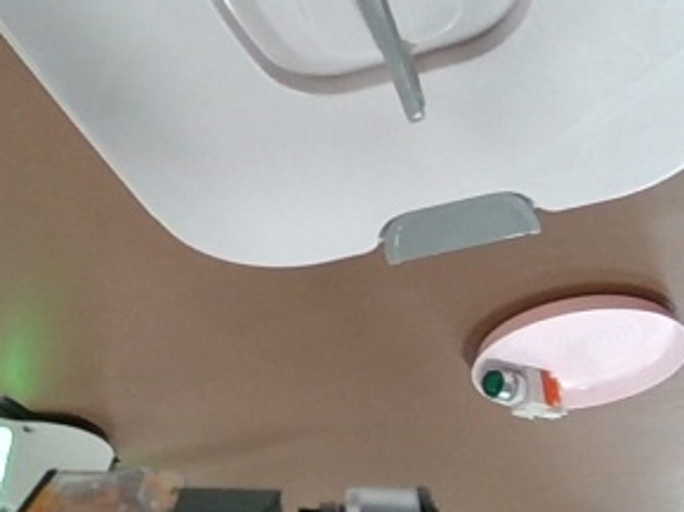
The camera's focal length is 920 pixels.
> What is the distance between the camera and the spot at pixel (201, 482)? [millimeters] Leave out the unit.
1026
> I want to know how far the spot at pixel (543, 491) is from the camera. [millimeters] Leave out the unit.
1098
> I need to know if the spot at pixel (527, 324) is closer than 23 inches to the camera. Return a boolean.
false
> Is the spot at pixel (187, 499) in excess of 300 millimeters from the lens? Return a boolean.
false
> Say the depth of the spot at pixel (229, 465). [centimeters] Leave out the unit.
98.9
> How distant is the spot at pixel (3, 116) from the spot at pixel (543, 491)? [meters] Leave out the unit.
0.807
